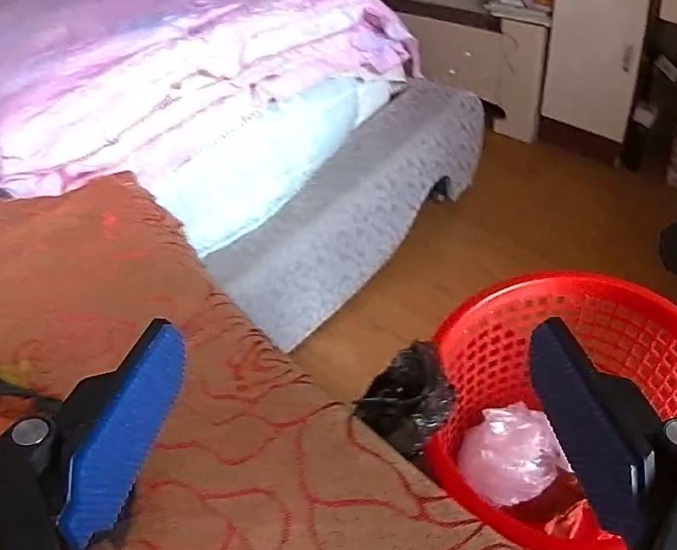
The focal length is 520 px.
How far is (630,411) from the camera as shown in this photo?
7.9 cm

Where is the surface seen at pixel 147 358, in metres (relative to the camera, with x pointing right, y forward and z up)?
(-0.037, 0.098, -0.017)

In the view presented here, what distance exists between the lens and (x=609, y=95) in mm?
1294

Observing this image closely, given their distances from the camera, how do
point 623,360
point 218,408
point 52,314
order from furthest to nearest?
point 623,360 > point 52,314 > point 218,408

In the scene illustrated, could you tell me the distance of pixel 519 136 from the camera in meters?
1.56

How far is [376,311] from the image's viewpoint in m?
1.08

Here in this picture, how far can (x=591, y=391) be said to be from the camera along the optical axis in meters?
0.09

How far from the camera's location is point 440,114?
3.583ft

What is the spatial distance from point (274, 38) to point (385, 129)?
12.89 inches

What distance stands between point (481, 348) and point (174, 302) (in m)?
0.21

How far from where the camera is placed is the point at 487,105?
5.296ft

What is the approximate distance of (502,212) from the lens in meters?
1.29

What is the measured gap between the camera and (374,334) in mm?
1037

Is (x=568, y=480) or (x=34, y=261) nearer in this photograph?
(x=34, y=261)

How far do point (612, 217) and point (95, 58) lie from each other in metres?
1.25

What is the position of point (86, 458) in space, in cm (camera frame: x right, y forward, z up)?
(-4.0, 7.4, -3.1)

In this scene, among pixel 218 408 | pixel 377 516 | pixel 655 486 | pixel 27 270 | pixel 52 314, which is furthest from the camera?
pixel 27 270

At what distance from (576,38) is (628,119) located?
279 mm

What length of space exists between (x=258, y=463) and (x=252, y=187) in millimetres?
693

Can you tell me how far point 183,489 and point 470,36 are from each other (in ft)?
5.15

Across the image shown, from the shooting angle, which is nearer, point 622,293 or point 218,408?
point 218,408

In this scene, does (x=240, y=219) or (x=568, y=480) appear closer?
(x=568, y=480)

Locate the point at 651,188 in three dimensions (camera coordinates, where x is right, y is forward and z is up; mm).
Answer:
(911, 1316, 222)
